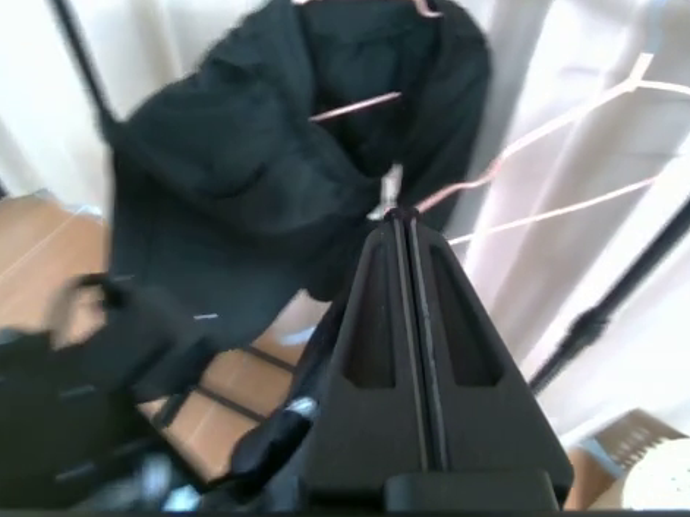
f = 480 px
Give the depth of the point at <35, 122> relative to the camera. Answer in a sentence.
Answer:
Along the camera's viewing axis, the point at <35, 122> is 1328 mm out.
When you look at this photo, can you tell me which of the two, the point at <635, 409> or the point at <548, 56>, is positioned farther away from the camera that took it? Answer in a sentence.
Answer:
Seen from the camera, of the point at <635, 409> and the point at <548, 56> the further one is the point at <635, 409>.
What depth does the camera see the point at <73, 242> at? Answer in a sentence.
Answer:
The range from the camera to the point at <73, 242> is 1668 mm.
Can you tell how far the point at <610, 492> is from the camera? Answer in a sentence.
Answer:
The image puts the point at <610, 492> at a depth of 1066 mm.
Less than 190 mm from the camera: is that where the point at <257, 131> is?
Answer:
No
